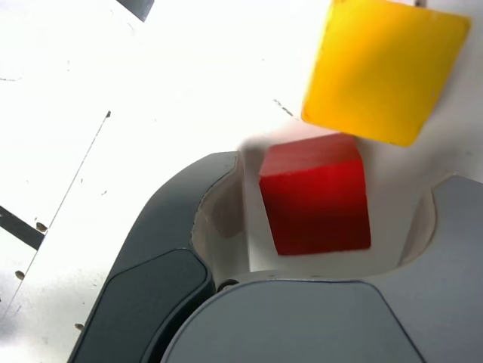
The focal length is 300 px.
1. Planning a pinch grasp on the small matte red cube: how wide is it (centimeters)? No need to be exact.
4 centimetres
2. Please tell me the depth of the small matte red cube as seen from the camera. (in centimeters) No need to be exact.
12 centimetres
3. Tell me the distance between the small matte red cube @ x=312, y=184 and the yellow block @ x=388, y=53. (in centimeters) No need to be exact.
5 centimetres
4. the depth at the thin black strip @ x=10, y=222 (centimeters)? No need to be exact.
22 centimetres
